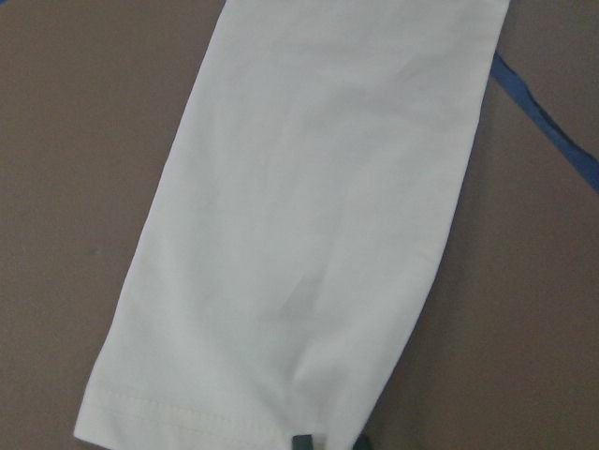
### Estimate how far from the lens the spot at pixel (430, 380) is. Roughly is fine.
0.16 m

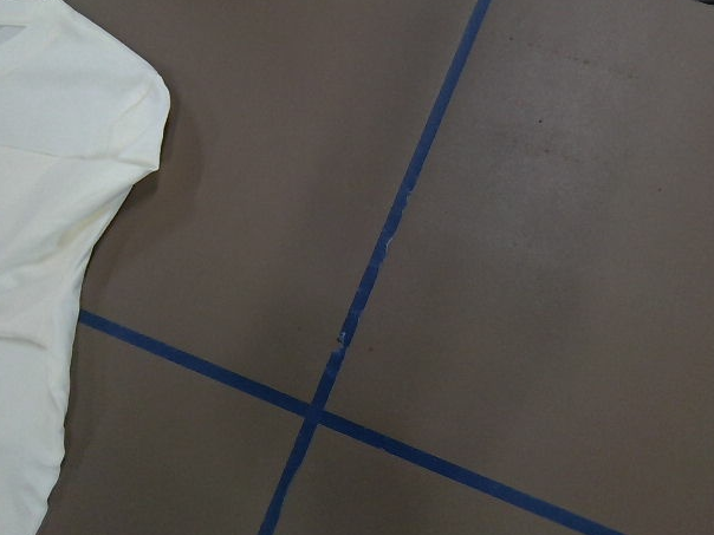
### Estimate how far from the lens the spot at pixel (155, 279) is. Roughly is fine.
0.42 m

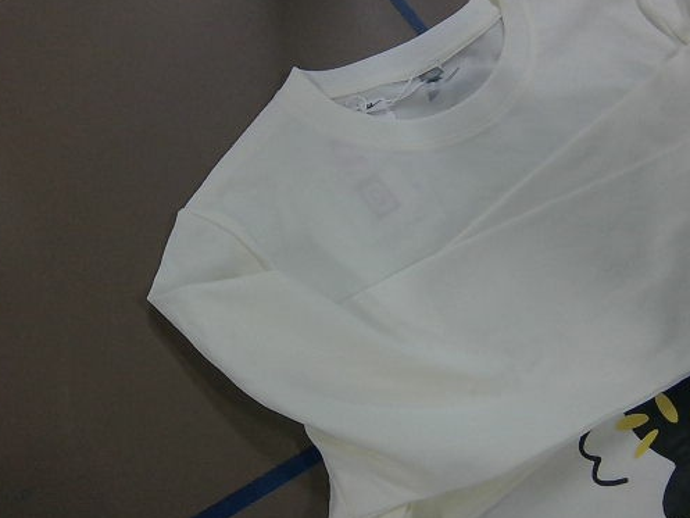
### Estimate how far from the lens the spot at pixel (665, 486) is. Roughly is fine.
0.36 m

